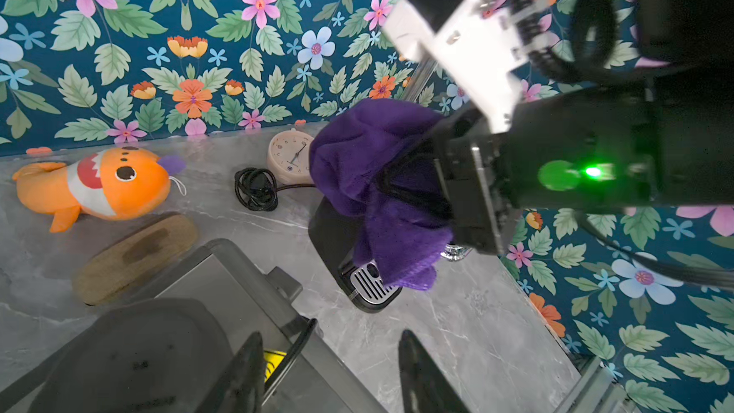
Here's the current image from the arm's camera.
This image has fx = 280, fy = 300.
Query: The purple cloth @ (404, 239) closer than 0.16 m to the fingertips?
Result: Yes.
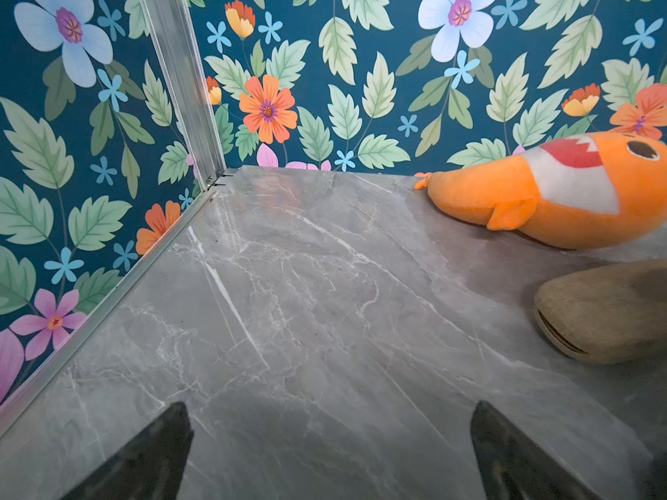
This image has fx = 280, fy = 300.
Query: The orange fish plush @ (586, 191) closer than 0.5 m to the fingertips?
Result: Yes.
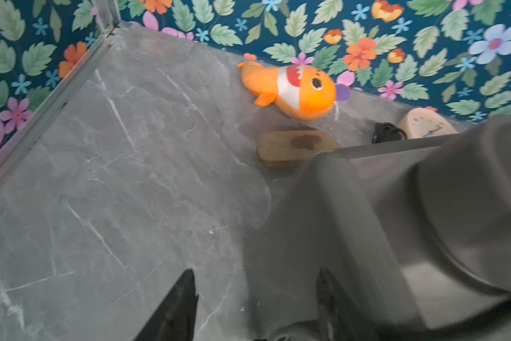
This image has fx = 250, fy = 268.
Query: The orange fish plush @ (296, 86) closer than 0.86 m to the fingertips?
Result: Yes.
